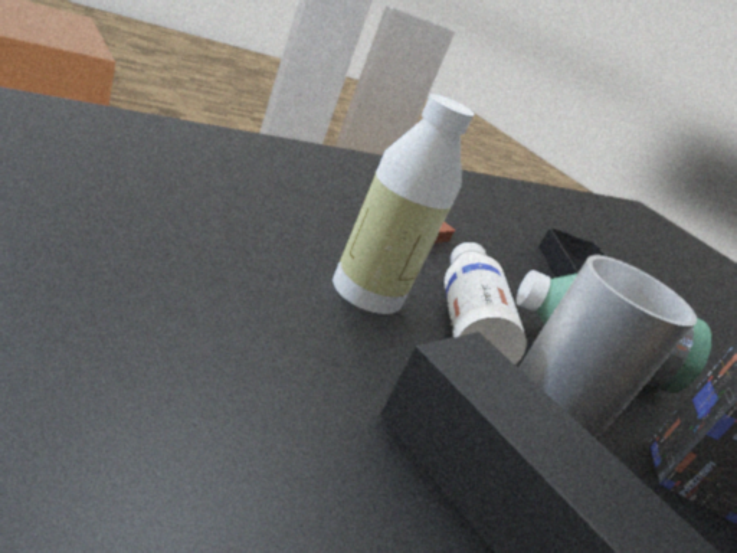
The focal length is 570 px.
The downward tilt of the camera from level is 28 degrees.
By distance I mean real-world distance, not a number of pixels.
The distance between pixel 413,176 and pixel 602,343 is 15.4 cm.
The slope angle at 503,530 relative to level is 90 degrees.
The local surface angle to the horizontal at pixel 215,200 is 0 degrees.
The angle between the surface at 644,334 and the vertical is 0 degrees.
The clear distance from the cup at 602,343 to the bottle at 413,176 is 9.4 cm.
